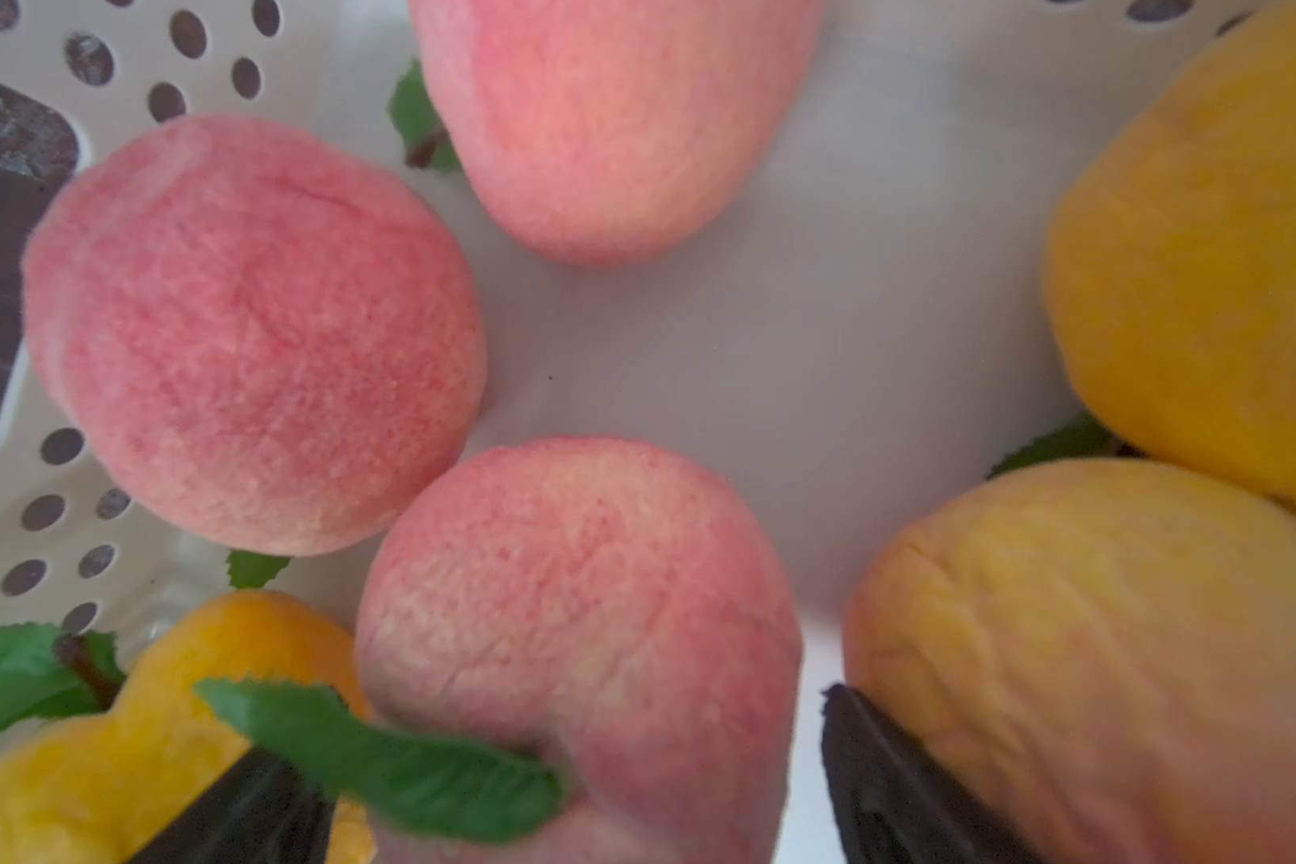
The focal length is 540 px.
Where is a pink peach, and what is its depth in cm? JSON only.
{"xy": [616, 41], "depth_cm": 7.2}
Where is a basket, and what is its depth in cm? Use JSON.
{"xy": [829, 350], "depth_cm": 12.0}
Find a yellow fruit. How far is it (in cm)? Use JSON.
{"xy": [1206, 237], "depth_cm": 6.6}
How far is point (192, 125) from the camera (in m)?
0.085
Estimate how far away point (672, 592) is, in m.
0.066
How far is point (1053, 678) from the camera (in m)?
0.066
